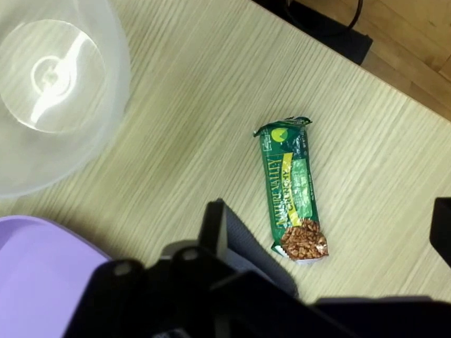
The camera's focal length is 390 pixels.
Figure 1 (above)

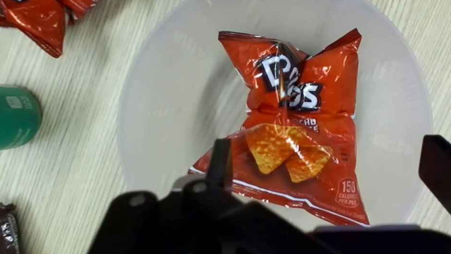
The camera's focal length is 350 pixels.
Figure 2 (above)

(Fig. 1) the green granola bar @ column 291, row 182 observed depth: 341 mm.
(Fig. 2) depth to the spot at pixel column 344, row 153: 244 mm.
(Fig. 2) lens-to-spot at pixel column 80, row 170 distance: 338 mm.
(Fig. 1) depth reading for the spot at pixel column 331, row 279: 362 mm.
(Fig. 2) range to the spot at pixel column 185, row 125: 307 mm.
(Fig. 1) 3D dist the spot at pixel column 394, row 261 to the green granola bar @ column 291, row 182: 128 mm.
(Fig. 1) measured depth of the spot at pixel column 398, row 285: 355 mm.
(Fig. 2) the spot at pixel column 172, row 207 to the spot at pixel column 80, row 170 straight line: 249 mm.
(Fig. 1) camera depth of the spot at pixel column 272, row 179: 344 mm.
